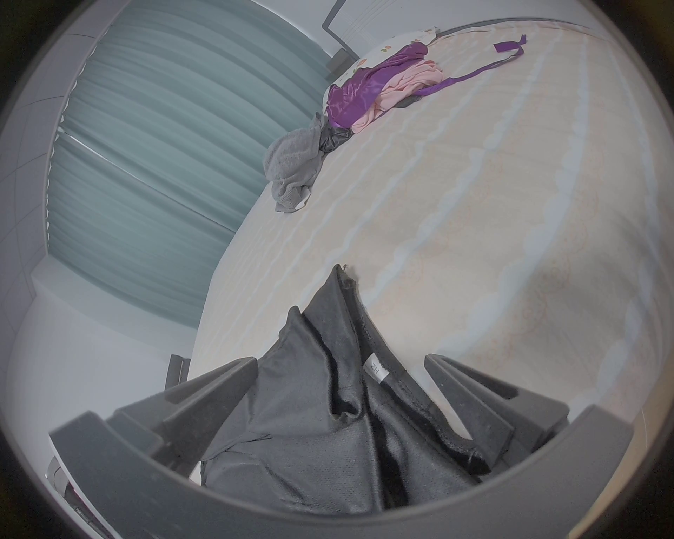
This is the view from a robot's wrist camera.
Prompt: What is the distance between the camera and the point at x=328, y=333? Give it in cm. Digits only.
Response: 15

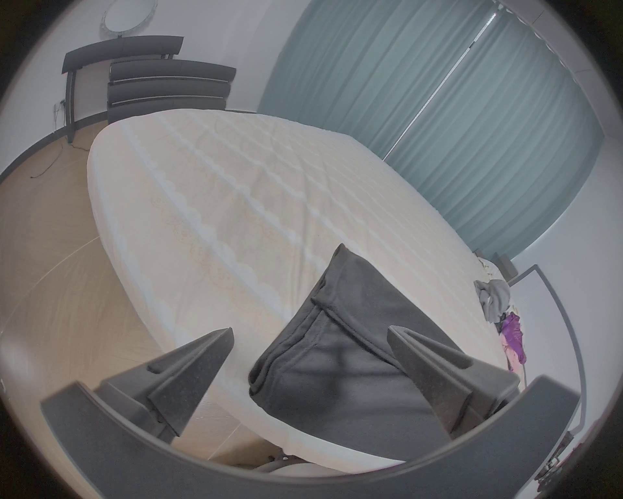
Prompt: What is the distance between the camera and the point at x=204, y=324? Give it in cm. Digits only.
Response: 11

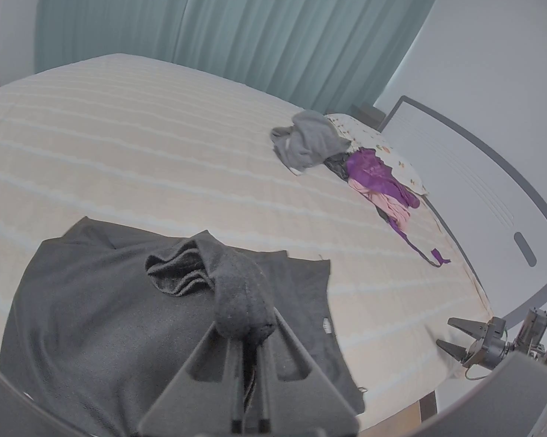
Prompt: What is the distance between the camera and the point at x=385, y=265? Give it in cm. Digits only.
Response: 37

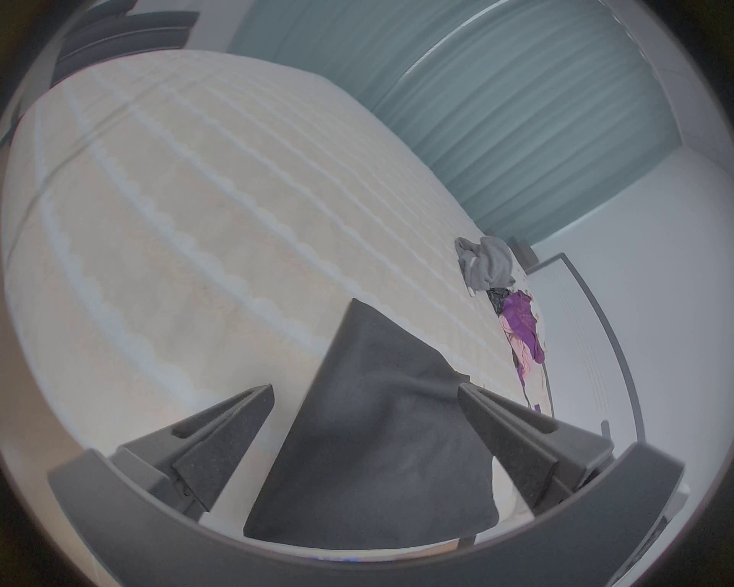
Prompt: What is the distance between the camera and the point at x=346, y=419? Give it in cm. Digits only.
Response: 13

